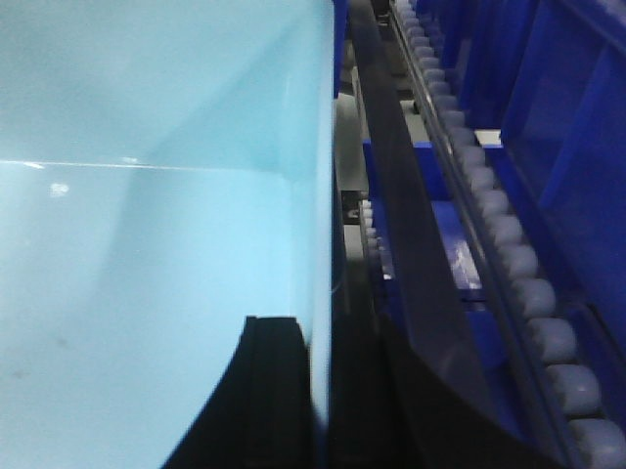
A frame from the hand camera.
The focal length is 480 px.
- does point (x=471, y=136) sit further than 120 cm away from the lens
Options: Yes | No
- No
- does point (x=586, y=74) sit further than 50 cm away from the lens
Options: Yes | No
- No
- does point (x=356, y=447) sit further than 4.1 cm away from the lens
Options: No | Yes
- Yes
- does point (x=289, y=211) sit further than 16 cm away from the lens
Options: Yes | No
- Yes
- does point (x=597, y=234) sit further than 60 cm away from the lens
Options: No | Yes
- No
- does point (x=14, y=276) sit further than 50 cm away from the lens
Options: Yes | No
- No
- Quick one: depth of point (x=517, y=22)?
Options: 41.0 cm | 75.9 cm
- 41.0 cm
